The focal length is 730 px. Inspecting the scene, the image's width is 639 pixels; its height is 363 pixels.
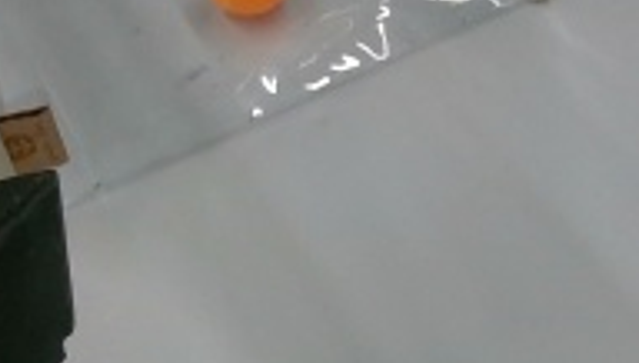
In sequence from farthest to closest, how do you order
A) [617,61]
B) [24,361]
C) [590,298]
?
1. [617,61]
2. [590,298]
3. [24,361]

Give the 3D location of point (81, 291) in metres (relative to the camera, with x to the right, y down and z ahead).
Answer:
(-0.083, 0.038, 0.255)

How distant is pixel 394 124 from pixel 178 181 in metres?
0.088

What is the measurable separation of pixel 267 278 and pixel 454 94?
11.0 centimetres

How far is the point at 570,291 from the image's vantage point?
254mm

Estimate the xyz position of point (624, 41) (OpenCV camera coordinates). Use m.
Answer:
(0.134, -0.062, 0.314)

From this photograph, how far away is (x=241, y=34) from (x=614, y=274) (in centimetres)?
18.0

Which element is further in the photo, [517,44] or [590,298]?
[517,44]

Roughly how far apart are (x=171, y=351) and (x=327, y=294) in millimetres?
56

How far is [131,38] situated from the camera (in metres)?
0.314

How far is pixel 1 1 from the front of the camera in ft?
1.068

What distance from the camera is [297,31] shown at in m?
0.317

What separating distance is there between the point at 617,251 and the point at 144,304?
0.170m

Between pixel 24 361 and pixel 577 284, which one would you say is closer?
pixel 24 361

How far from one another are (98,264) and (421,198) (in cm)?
12.0

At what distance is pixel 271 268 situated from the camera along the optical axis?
259 millimetres

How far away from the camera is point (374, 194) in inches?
10.80

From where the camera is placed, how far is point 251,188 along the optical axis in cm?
27.6

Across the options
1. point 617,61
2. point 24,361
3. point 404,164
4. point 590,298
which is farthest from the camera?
point 617,61

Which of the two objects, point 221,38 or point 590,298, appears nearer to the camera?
point 590,298

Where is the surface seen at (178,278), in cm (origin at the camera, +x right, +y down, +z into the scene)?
(-5.0, 3.4, 25.7)

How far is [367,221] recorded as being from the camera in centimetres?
26.9

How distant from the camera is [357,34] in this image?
0.315m
